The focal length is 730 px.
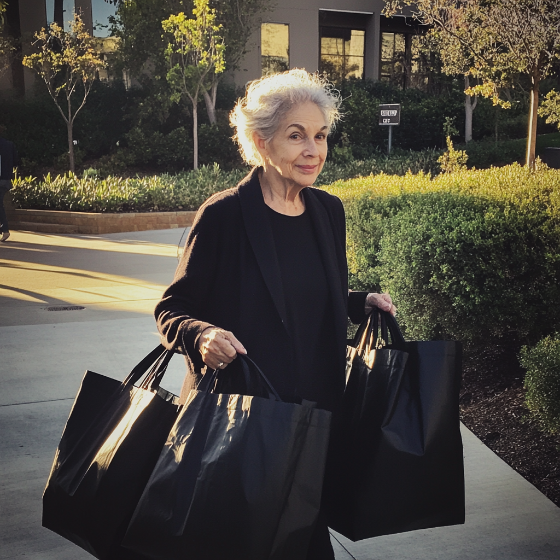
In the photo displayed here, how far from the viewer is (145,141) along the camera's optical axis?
69.7ft

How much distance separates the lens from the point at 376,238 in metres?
5.67

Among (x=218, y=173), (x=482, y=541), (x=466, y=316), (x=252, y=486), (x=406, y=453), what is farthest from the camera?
(x=218, y=173)

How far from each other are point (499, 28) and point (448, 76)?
15306 mm

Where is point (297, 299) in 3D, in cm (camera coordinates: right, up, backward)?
(5, -6, -229)

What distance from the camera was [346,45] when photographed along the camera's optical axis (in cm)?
2852

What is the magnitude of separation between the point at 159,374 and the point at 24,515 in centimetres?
161

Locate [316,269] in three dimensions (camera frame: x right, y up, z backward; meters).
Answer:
(0.12, 0.03, -2.35)

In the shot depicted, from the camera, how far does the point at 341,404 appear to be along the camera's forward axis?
2396 millimetres

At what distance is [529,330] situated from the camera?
15.1 ft

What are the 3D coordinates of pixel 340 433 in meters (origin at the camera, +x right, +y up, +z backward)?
(0.20, -0.51, -2.41)

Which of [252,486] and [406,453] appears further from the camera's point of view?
[406,453]

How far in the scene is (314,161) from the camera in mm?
2326

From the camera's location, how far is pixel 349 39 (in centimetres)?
2848

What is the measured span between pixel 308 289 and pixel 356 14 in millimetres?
28122

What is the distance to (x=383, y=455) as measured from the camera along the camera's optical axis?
2217mm

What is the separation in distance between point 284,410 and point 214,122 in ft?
67.7

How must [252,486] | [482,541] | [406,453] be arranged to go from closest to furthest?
[252,486], [406,453], [482,541]

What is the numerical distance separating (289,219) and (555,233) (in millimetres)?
2652

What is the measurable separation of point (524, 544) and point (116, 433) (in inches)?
76.7

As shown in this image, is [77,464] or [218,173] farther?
[218,173]

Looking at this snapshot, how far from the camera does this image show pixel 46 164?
72.6 ft

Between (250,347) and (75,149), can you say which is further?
(75,149)
